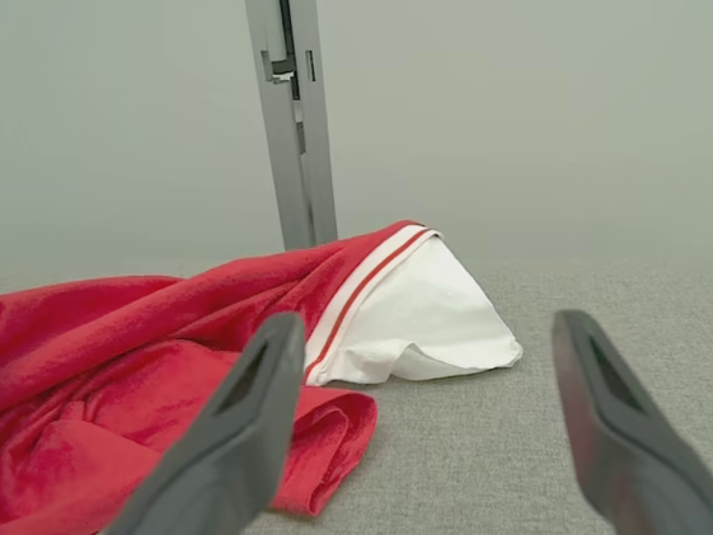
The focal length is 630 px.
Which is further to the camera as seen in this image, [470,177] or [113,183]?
[113,183]

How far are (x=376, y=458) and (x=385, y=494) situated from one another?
0.92 inches

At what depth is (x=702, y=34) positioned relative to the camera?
66.9 cm

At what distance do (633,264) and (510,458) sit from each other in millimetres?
265

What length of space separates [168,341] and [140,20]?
1.821 ft

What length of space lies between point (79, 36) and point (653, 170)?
2.349ft

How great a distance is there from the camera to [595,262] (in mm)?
508

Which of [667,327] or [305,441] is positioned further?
[667,327]

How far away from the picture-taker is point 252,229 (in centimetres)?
86.0

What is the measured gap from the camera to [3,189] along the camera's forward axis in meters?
0.891

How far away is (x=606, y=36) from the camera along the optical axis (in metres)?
0.686

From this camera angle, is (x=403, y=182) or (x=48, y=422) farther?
(x=403, y=182)

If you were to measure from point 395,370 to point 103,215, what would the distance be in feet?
2.147

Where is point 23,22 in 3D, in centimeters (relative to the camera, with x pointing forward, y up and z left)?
(78.3, 29.6, 39.9)

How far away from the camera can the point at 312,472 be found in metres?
0.287

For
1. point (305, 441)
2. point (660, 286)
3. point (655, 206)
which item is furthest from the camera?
point (655, 206)

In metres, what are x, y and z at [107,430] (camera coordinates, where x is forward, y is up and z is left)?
(0.293, -0.075, 0.113)

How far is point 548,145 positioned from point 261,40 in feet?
1.195

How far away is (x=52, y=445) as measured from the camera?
0.289m

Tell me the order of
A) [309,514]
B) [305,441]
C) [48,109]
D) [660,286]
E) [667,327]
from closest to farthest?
[309,514]
[305,441]
[667,327]
[660,286]
[48,109]

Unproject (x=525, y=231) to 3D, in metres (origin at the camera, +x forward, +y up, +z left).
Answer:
(0.801, 0.046, -0.221)

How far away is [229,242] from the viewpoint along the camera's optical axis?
2.825 feet

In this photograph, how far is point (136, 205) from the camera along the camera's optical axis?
34.25 inches
